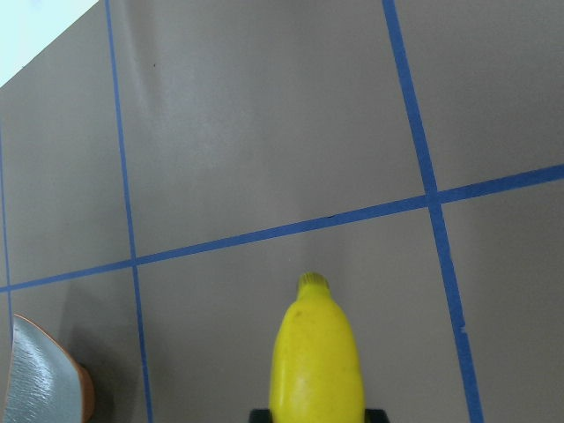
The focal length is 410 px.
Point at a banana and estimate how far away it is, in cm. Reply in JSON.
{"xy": [315, 379], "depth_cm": 14.7}
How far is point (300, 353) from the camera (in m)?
0.15
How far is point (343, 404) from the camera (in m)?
0.14
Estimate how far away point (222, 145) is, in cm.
46.2
